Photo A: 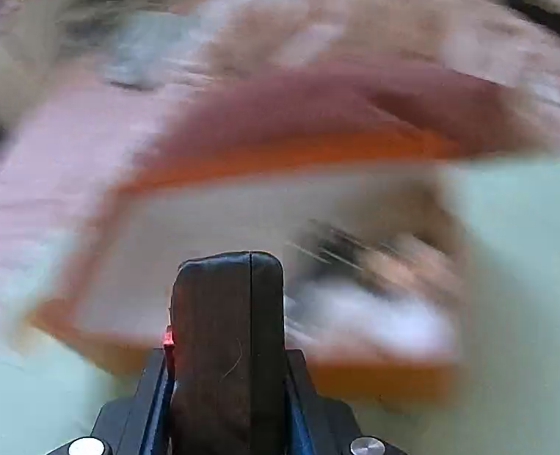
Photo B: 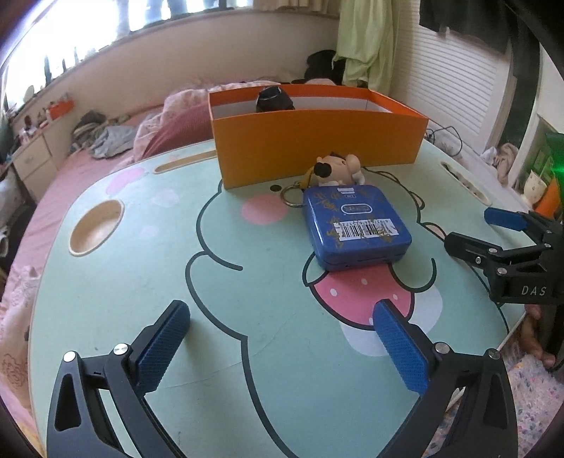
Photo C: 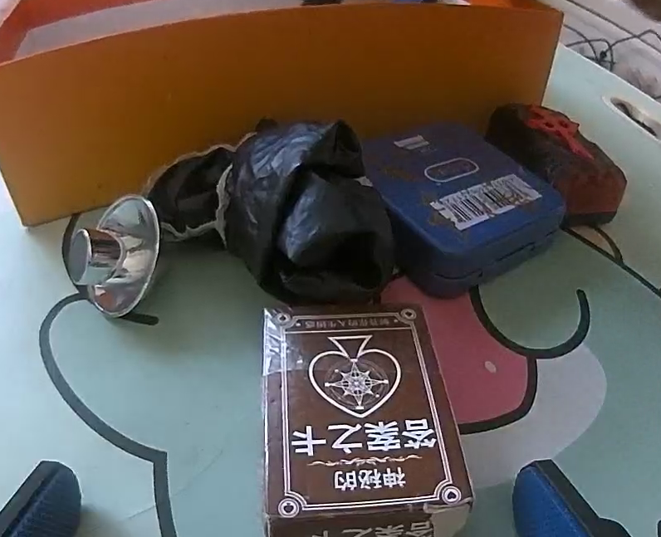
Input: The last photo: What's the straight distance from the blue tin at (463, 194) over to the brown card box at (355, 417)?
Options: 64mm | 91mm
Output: 91mm
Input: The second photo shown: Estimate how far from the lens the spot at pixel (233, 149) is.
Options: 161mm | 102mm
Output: 161mm
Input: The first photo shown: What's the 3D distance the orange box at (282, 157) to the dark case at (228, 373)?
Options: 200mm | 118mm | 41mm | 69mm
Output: 200mm
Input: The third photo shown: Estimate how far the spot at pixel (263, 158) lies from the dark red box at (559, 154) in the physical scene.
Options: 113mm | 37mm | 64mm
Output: 113mm
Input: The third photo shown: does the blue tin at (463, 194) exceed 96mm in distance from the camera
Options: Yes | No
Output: Yes
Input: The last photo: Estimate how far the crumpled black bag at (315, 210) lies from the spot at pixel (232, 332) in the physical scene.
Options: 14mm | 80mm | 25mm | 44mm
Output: 44mm
